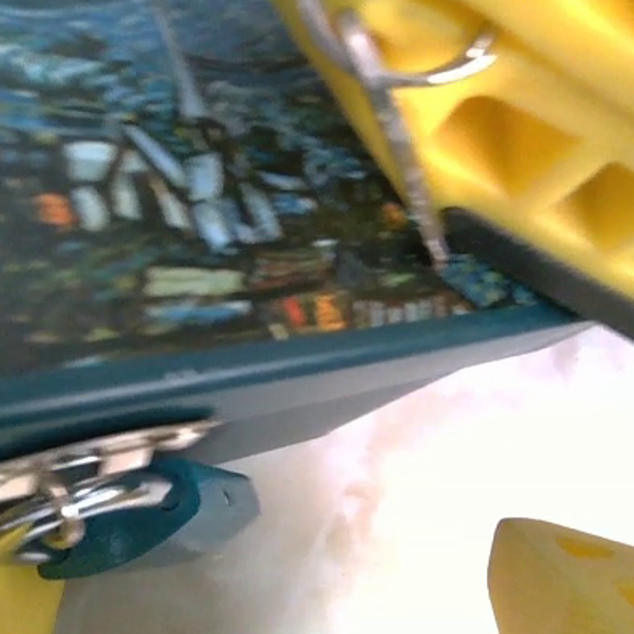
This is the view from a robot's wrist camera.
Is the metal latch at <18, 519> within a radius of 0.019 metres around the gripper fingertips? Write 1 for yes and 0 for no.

0

